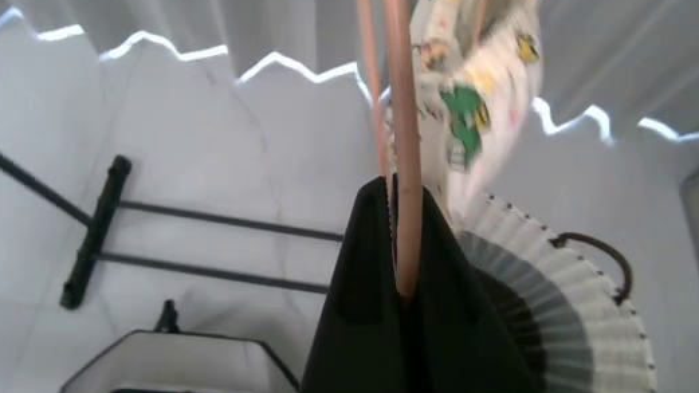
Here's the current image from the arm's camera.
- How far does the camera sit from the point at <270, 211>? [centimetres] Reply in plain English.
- The point at <270, 211> appears at a camera distance of 117.7 centimetres.
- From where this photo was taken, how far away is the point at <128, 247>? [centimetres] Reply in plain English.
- By my estimate, the point at <128, 247> is 110.5 centimetres from the camera.
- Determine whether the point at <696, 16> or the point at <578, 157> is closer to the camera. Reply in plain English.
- Between the point at <696, 16> and the point at <578, 157>, the lens is nearest to the point at <696, 16>.
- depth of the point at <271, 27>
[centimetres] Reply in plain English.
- The point at <271, 27> is at a depth of 121.5 centimetres.
